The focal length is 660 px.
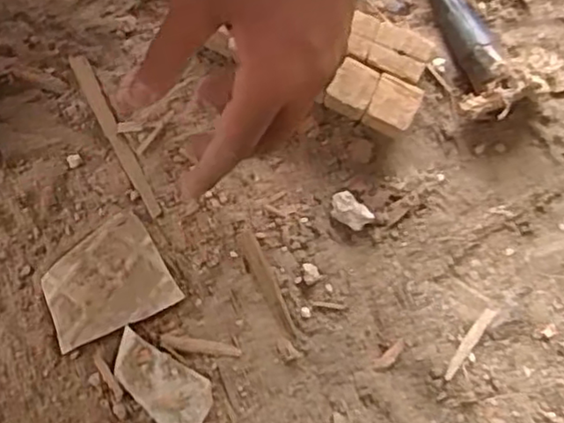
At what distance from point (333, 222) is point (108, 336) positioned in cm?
17.4

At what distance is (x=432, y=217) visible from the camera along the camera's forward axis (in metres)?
0.487

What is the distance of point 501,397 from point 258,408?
0.518ft

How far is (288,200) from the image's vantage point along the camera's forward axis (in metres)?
0.476

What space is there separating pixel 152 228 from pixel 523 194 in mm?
265

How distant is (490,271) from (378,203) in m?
0.091

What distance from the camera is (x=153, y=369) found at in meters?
0.451

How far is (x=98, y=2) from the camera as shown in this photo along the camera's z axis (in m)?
0.464

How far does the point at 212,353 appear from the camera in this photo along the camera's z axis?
0.464 metres

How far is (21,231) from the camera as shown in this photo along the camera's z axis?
45.9 cm

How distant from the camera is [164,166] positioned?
1.538 ft

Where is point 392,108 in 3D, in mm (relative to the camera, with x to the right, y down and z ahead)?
(71, -69, 442)

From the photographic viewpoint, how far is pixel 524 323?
0.491 m

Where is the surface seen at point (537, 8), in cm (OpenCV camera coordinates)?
(18.7, -15.2, 50.1)

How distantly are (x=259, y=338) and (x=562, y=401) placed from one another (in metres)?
0.199

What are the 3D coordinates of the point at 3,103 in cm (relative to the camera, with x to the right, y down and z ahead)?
(-20.5, -7.8, 45.6)

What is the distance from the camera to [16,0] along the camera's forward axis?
1.489ft

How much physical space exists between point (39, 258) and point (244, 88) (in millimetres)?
266
